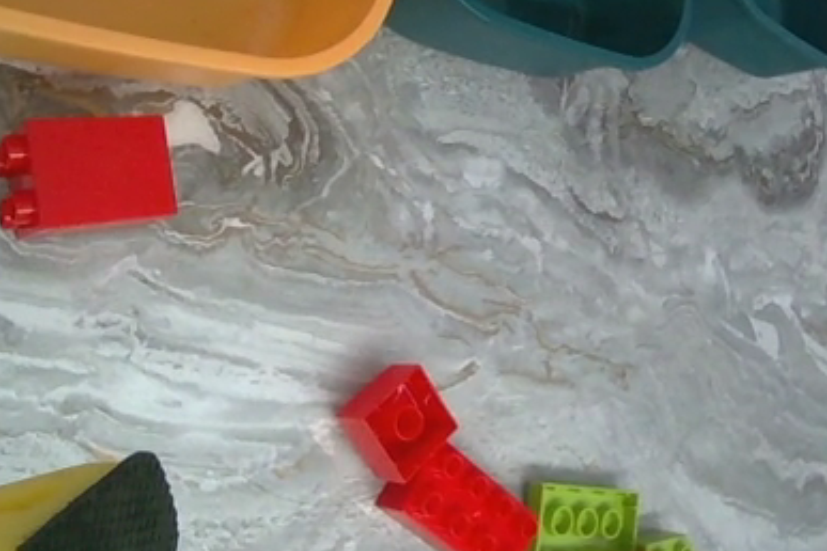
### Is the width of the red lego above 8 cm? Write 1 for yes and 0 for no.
0

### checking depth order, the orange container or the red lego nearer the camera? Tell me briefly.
The red lego is closer.

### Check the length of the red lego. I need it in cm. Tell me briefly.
Around 4.8 cm long.

